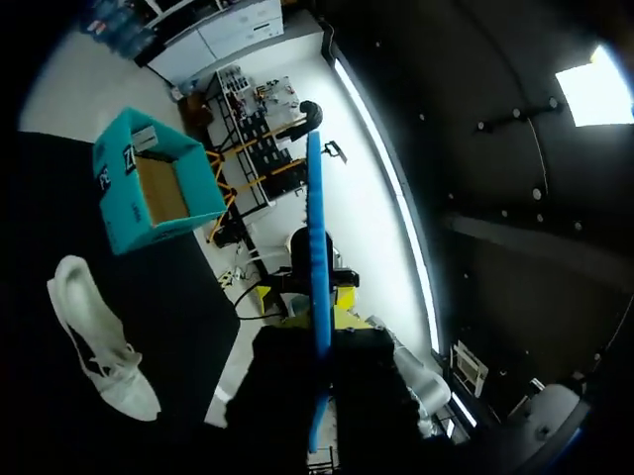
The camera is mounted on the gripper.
The depth of the teal shoebox near (159, 193) is 0.50m.
From the lens, the spot at (239, 276) is about 2.48m away.
In the real scene, the insole near (317, 257) and the spot at (236, 114) are separated by 3.18m, point to point.
Checking the spot at (405, 191) against the insole near (317, 257), the one with less depth is the insole near (317, 257).
